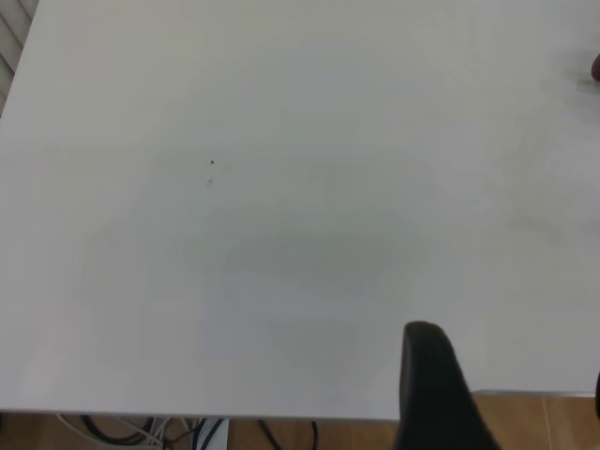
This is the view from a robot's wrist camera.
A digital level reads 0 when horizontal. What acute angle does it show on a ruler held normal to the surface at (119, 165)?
90 degrees

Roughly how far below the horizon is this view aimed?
62 degrees

